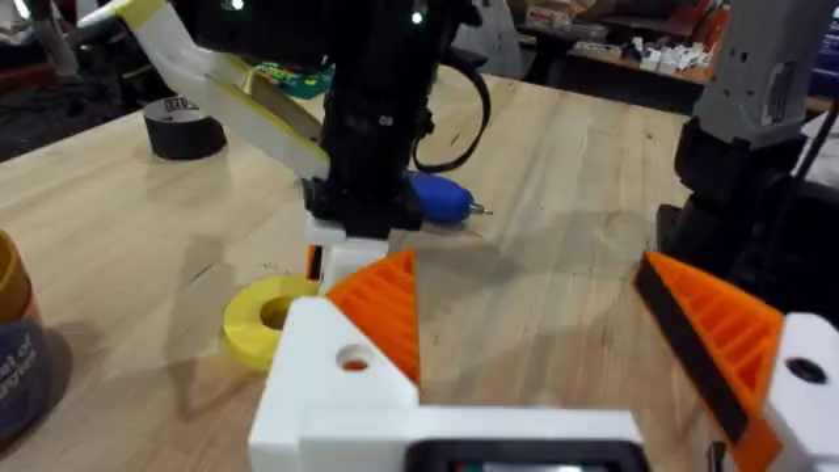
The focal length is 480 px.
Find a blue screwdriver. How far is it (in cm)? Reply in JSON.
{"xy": [450, 205], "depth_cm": 48.0}
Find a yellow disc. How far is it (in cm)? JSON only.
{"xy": [260, 303], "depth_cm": 36.9}
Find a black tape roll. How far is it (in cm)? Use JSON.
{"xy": [188, 138], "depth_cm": 55.7}
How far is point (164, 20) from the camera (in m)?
0.22
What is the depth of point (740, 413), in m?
0.16
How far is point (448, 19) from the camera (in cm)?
22.8
